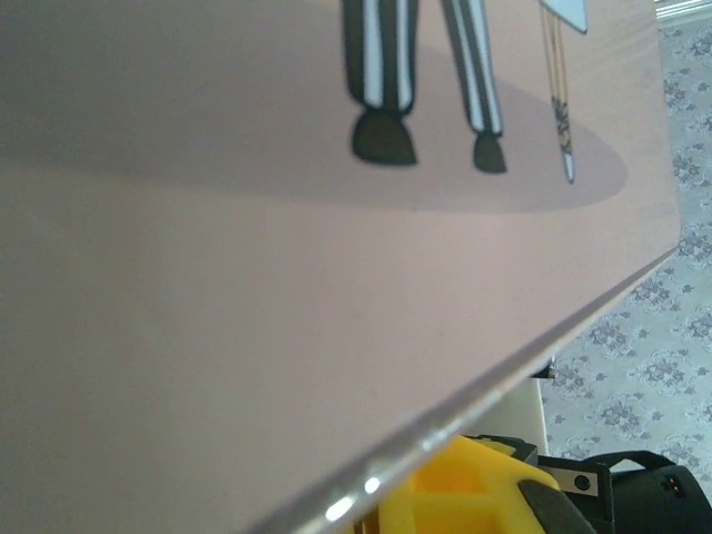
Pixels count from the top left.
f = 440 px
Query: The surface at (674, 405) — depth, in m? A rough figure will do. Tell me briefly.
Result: Measured from the camera, the surface at (674, 405) is 0.60 m away.
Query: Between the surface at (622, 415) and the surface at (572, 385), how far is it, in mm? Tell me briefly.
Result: Measured point to point, the surface at (572, 385) and the surface at (622, 415) are 76 mm apart.
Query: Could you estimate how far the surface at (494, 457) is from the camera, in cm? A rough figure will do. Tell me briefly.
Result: Relative to the camera, the surface at (494, 457) sits at a depth of 7 cm.
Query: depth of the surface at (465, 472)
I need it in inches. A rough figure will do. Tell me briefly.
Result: The surface at (465, 472) is at a depth of 3 in.
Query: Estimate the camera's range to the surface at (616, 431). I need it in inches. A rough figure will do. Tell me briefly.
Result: The distance from the camera to the surface at (616, 431) is 24 in.
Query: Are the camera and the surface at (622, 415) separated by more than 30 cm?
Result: yes
